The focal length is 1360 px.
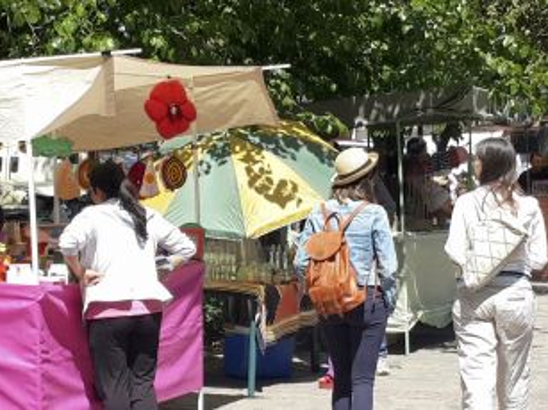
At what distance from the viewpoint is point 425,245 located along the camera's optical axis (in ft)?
37.7

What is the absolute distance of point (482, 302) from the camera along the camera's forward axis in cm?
645

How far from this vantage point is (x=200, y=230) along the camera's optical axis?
858cm

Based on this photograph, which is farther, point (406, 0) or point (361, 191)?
point (406, 0)

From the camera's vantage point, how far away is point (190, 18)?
10.6 meters

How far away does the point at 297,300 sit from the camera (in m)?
9.69

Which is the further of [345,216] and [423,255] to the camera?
[423,255]

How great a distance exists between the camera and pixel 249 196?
31.6ft

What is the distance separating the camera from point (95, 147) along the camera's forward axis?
32.7 feet

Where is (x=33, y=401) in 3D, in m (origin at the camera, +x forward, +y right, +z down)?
(7.27, -1.28, 1.05)

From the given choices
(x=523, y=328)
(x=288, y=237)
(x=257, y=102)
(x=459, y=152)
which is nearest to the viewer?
(x=523, y=328)

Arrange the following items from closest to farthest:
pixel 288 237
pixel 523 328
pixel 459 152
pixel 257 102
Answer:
1. pixel 523 328
2. pixel 257 102
3. pixel 288 237
4. pixel 459 152

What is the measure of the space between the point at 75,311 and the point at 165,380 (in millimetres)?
1092

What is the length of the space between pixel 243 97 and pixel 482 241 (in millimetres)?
2720

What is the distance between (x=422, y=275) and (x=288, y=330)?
2.22 metres

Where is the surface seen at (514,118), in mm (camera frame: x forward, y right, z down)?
(12002, 2131, -766)

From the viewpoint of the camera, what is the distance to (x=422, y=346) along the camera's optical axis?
464 inches

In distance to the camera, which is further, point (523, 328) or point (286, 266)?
point (286, 266)

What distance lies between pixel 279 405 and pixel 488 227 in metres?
3.00

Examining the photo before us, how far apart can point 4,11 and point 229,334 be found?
279 cm

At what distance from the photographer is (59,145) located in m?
9.32

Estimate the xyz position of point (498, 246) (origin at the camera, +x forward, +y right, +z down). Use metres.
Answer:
(6.36, 1.05, 0.20)

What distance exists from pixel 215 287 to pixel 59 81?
2.91 metres
